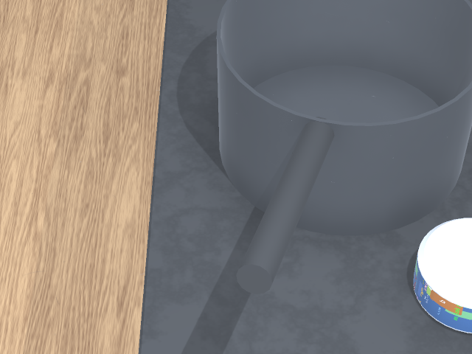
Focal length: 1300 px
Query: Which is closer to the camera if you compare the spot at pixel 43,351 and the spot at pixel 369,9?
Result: The spot at pixel 369,9
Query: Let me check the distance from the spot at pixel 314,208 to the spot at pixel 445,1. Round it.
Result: 20 cm
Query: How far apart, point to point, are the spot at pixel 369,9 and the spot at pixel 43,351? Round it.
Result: 87 cm
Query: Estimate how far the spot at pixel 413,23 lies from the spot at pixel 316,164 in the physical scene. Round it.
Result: 24 cm
